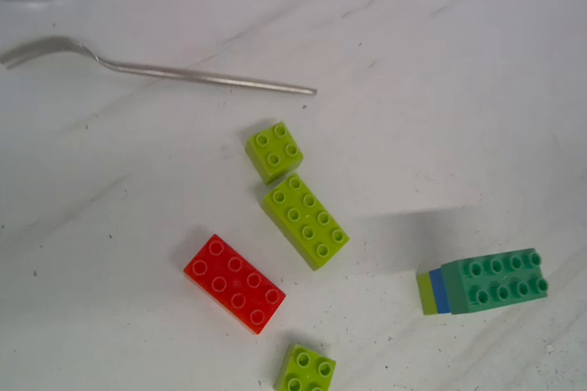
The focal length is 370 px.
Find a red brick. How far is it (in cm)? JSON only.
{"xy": [235, 282], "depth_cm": 25.3}
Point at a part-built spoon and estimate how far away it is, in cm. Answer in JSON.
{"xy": [496, 282], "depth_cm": 24.9}
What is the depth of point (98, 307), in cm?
24.3
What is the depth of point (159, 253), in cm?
26.1
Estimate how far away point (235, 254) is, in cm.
25.8
